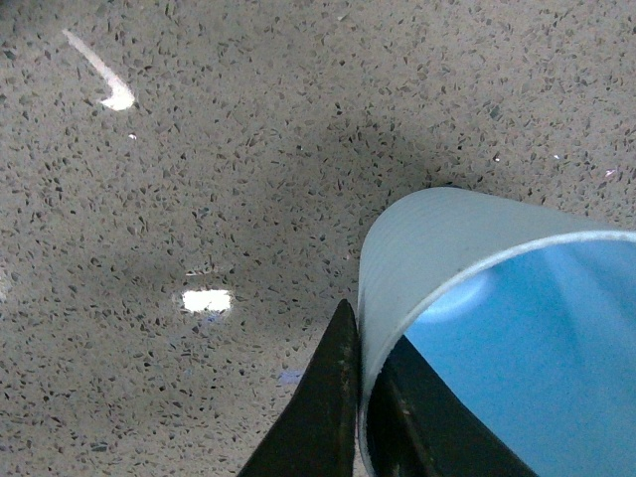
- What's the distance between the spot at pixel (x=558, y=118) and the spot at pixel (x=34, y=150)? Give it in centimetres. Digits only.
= 20.0
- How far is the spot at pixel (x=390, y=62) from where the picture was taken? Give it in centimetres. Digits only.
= 15.0
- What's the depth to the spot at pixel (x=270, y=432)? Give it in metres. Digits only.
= 0.060
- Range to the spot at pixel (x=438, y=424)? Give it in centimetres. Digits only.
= 6.2
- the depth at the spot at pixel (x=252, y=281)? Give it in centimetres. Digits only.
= 15.5
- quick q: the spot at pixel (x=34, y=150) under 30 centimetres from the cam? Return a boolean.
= True
